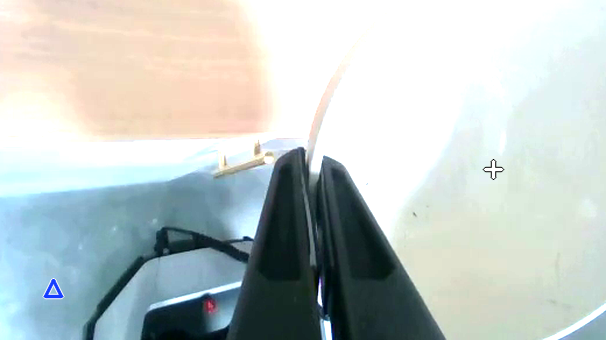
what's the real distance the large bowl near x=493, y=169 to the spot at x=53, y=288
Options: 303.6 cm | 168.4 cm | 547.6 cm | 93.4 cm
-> 93.4 cm
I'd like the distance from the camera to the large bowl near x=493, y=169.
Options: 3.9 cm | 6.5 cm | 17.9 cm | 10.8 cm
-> 17.9 cm
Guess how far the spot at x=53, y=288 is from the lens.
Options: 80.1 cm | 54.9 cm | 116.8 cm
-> 80.1 cm
